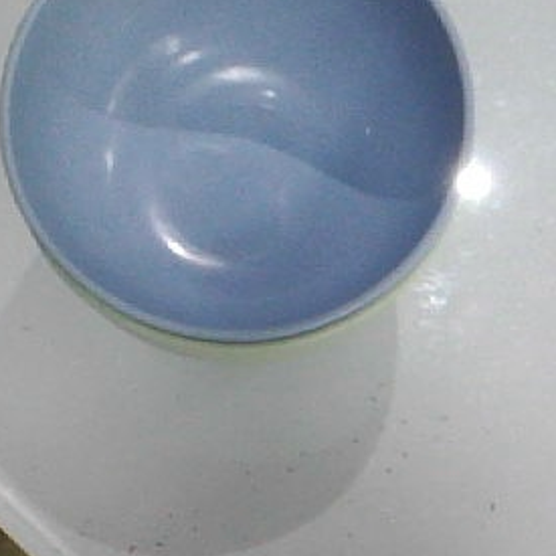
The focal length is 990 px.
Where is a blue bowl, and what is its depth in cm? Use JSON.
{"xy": [233, 98], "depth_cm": 34.3}
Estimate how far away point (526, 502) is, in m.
0.322
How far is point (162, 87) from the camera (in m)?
0.335
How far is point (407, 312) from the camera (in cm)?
34.4
